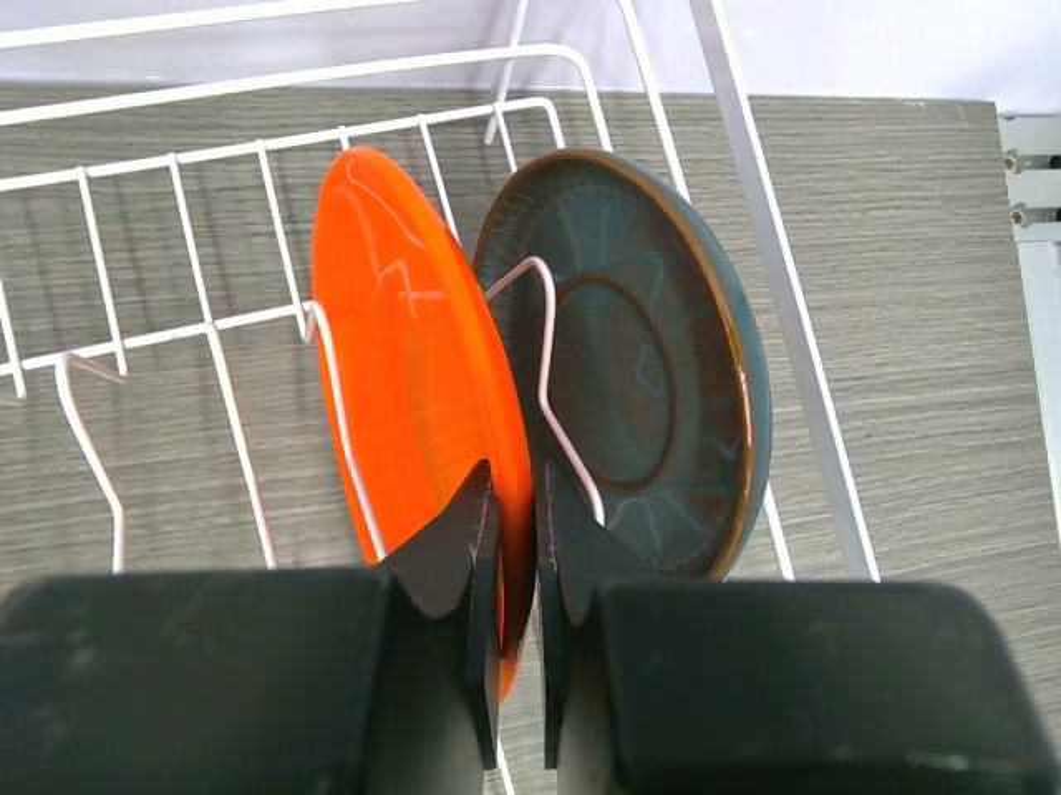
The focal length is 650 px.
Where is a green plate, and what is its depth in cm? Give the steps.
Position in the image: (660, 381)
Edges: (545, 156), (745, 540)
Apparent size = √((745 - 545)² + (540 - 156)²) = 433 px
True size ≈ 12.1 cm
Distance from the camera = focal length × true size / apparent size = 650 × 12.1 / 433 = 18.2 cm
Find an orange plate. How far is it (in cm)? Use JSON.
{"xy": [428, 390], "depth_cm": 18.4}
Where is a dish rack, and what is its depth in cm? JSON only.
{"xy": [101, 356], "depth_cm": 23.5}
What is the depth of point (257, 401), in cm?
24.5
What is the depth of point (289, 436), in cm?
24.7
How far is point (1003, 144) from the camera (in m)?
0.343
